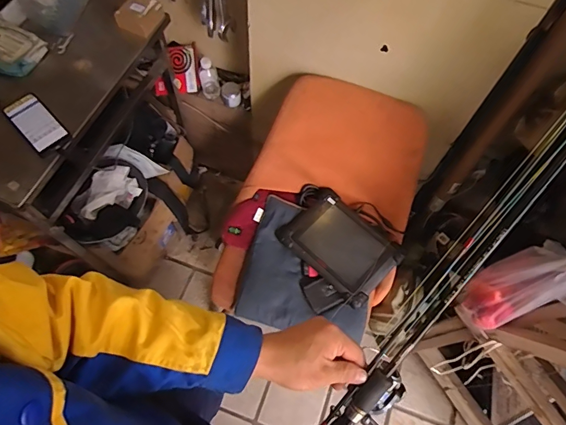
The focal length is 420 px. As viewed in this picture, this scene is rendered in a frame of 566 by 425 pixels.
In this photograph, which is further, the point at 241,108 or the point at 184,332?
the point at 241,108

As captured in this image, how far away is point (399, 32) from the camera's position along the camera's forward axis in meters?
0.923

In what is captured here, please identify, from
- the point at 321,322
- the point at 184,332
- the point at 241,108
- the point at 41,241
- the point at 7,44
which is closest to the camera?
the point at 184,332

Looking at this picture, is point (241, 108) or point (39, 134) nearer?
point (39, 134)

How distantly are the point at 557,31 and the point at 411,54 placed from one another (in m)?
0.291

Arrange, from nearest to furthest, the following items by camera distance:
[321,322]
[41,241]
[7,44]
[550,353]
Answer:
[321,322], [550,353], [7,44], [41,241]

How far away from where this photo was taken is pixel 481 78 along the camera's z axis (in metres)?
0.929

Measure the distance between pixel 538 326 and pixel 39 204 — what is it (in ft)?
3.795

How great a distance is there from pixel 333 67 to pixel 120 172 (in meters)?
0.664

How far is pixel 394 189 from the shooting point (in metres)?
1.156

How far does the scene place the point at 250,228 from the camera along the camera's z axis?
125.2 centimetres

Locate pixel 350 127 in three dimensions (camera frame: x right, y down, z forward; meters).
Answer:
(0.184, -0.233, 1.134)

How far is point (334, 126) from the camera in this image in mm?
1145

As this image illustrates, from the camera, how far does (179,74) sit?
4.543 feet

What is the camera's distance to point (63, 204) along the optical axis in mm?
1055

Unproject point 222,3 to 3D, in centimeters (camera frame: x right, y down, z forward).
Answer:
(-16.4, -56.4, 112.1)

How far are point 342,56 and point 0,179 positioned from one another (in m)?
0.864

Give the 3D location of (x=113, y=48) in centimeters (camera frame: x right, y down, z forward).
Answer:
(-43.2, -41.8, 105.8)

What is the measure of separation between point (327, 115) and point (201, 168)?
0.847 m

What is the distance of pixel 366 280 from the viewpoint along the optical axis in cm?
111.5

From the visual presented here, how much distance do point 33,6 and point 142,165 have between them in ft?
1.565

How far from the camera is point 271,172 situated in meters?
1.241
